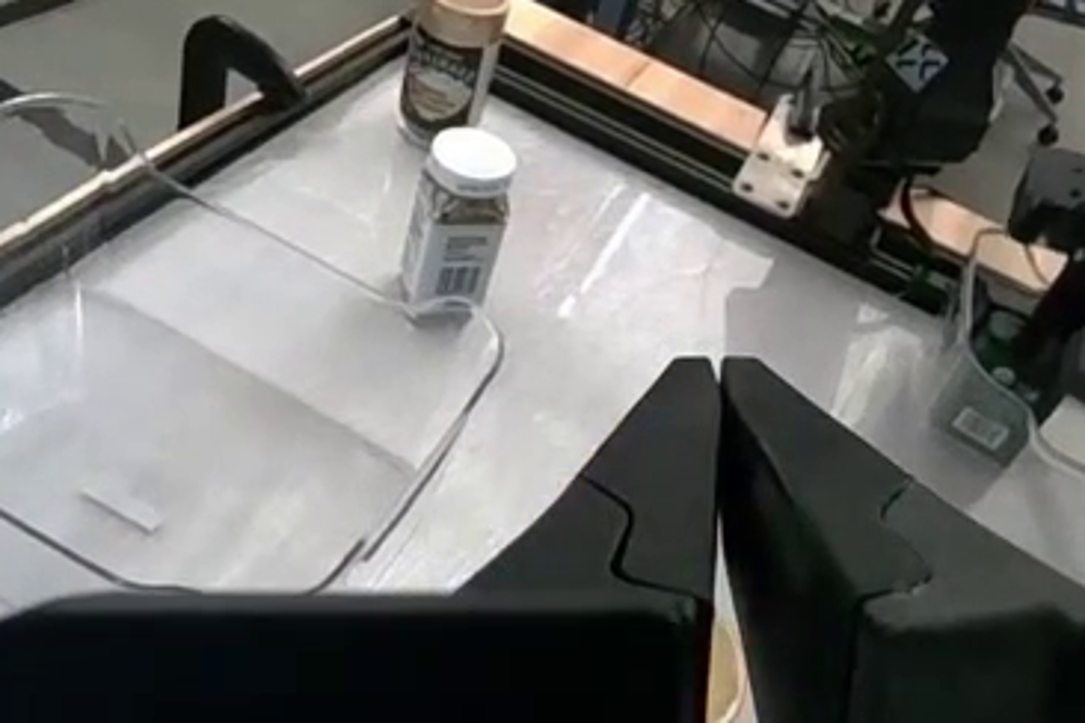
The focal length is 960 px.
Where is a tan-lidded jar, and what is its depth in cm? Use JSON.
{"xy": [460, 13], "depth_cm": 62.3}
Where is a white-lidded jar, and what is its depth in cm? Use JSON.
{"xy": [460, 211], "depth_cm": 50.5}
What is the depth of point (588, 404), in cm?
54.5
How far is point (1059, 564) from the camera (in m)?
0.556
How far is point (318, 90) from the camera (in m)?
0.678
